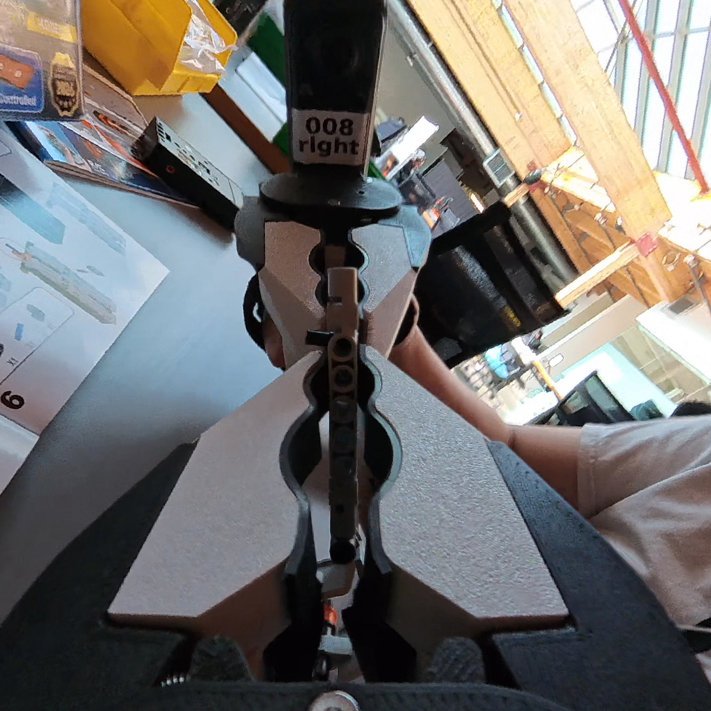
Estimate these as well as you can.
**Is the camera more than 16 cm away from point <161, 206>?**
yes

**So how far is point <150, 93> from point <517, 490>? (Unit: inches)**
23.5 in

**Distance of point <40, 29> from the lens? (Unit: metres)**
0.248 m

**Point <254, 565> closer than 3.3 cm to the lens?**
no

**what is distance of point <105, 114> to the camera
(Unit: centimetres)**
41.4 cm

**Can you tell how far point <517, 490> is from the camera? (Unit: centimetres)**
8.2 cm

